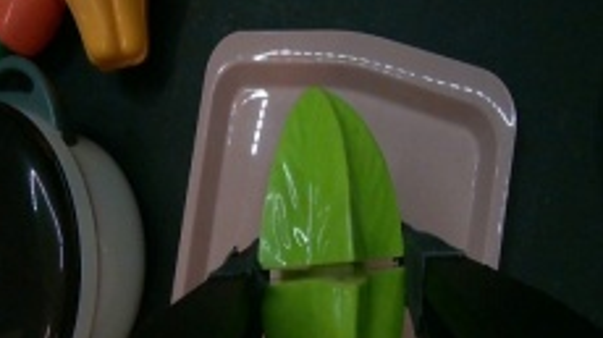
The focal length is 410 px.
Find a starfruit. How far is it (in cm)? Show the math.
Pixel: (326, 224)
Endpoints: (257, 247), (401, 237)
Size in the image = √((401 - 257)² + (247 - 237)²) = 144 px
True size ≈ 4.3 cm
Depth = focal length · true size / size in the image = 410 · 4.3 / 144 = 12.2 cm
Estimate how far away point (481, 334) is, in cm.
8.6
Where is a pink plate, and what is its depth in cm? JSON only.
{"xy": [452, 158], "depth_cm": 19.2}
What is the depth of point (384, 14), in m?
0.206
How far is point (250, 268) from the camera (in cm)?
11.7
